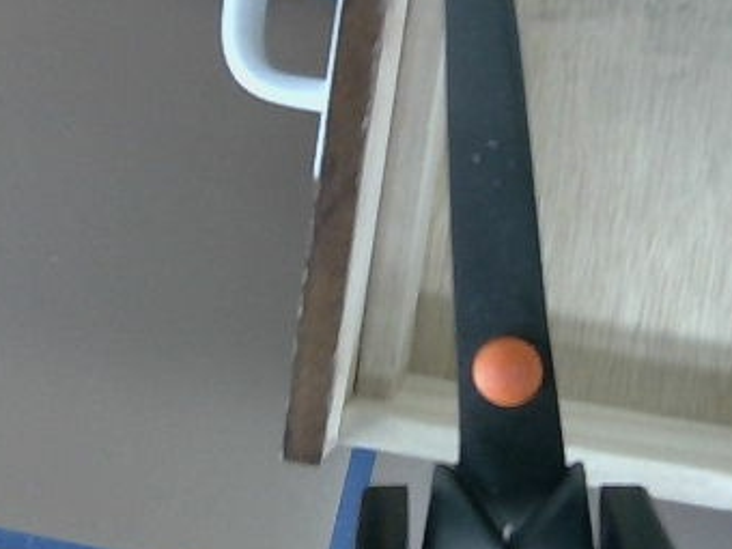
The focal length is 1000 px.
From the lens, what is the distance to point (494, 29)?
6.29 inches

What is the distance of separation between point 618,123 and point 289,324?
6.62 inches

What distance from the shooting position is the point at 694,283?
0.27m

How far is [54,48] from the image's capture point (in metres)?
0.38

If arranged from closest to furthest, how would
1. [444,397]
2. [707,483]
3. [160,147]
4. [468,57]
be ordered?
[468,57], [707,483], [444,397], [160,147]

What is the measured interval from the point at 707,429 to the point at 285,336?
175 millimetres

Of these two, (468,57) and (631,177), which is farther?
(631,177)

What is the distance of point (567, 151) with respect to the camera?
0.27 m

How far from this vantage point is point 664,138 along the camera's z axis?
268mm

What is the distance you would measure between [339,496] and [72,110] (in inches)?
7.14

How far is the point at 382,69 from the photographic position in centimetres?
22.7

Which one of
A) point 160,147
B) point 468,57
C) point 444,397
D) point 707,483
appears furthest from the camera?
point 160,147

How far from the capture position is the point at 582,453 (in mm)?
246

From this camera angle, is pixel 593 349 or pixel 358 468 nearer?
pixel 593 349

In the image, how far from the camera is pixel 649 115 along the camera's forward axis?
26.8cm

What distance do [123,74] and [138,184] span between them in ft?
0.14

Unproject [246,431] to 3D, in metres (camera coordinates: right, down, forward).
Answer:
(-0.047, 0.062, 0.397)

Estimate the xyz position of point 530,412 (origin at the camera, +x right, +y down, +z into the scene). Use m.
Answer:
(0.024, 0.020, 0.145)

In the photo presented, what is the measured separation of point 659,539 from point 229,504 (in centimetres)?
28.4

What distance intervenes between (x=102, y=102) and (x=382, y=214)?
16.5 centimetres

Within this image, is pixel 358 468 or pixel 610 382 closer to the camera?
pixel 610 382

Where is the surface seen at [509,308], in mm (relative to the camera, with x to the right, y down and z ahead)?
(21, 5, 147)

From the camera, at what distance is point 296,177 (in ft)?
1.26
